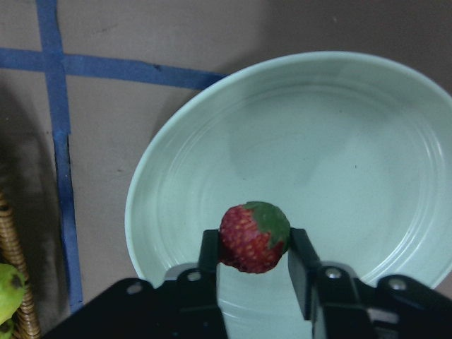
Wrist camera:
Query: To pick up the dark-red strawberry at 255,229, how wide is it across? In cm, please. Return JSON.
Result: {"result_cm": 3.0}
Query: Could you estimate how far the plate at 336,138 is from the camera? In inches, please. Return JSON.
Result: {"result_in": 7.1}
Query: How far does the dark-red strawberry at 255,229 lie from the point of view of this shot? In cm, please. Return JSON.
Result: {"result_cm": 14.0}
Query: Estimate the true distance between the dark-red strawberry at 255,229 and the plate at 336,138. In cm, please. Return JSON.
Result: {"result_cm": 7.5}
